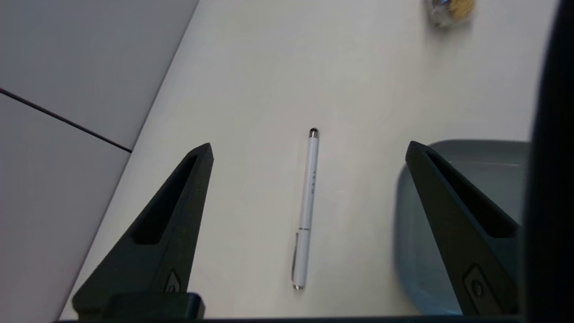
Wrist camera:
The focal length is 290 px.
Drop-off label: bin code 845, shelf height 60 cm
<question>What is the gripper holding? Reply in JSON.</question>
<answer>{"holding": null}</answer>
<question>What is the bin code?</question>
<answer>Bin code 845</answer>
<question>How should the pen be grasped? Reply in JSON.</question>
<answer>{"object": "pen", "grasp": "close the fingers across the middle of its barrel", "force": "gentle"}</answer>
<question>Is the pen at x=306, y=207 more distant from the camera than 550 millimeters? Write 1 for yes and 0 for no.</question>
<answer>0</answer>
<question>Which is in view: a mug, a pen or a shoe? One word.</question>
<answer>Pen</answer>
